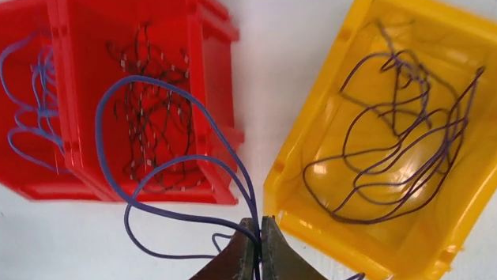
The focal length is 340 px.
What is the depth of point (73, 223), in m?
0.388
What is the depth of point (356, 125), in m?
0.274
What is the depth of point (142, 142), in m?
0.323
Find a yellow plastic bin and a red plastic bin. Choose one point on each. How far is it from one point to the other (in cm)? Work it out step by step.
Yellow plastic bin: pixel (305, 131), depth ≈ 21.5 cm
Red plastic bin: pixel (85, 21), depth ≈ 27.3 cm
Difference across the image ≈ 19.5 cm
Depth difference = 27.3 − 21.5 = 5.8 cm
Straight-line distance = √(difference across the image² + depth difference²) = √(19.5² + 5.8²) = 20.3 cm
